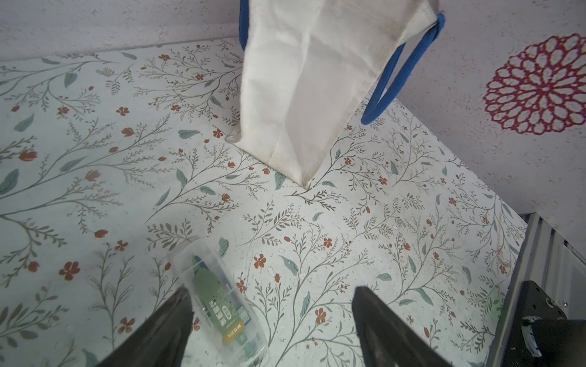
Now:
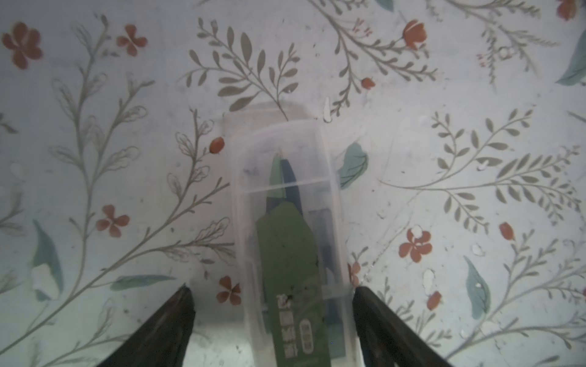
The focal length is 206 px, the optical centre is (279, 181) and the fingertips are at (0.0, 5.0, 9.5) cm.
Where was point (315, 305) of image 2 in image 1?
[225, 298]
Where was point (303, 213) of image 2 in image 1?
[210, 271]
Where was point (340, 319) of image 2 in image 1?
[239, 299]
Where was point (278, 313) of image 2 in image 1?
[212, 309]
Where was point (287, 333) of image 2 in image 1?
[218, 315]
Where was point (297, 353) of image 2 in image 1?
[225, 321]
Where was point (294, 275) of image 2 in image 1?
[212, 291]
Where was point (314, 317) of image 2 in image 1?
[227, 303]
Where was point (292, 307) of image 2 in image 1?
[216, 304]
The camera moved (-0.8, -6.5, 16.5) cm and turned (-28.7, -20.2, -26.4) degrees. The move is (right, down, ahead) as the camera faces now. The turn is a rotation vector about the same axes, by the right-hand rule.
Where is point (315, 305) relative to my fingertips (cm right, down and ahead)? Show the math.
Match in image 1: (225, 298)
Lens distortion: small
Without the rotation = (225, 298) rotated by (28.7, 20.2, 26.4) degrees = (282, 170)
Shift in y = 170 − 305 = -135 px
Pixels from centre = 170 − 181 = -11 px
Depth = (focal length × move down − pixels from centre × move ahead) / shift = (206 × (-6.5) − (-11) × 16.5) / (-135) = (-1339 − (-181.5)) / (-135) = -1157.5 / (-135) = 8.6 cm
Right of the camera ≈ 1.5 cm
Down from the camera ≈ 4.9 cm
Offset = (right, down, depth) − fingertips = (1.5, 4.9, 8.6) − (0.0, 5.0, 9.5) = (1.5, -0.1, -0.9) cm
Between the fingers? yes
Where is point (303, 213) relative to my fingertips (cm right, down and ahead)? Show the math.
Match in image 1: (210, 271)
Lens distortion: small, but non-square pixels can throw off triangulation
Depth ≈ 9.3 cm
Right of the camera = (x − centre x) × depth / focal length = (303 − 279) × 9.3 / 206 = 1.1 cm
Down from the camera = (y − centre y) × depth / focal length = (213 − 181) × 9.3 / 206 = 1.4 cm
Offset = (right, down, depth) − fingertips = (1.1, 1.4, 9.3) − (0.0, 5.0, 9.5) = (1.1, -3.6, -0.2) cm
Between the fingers? no
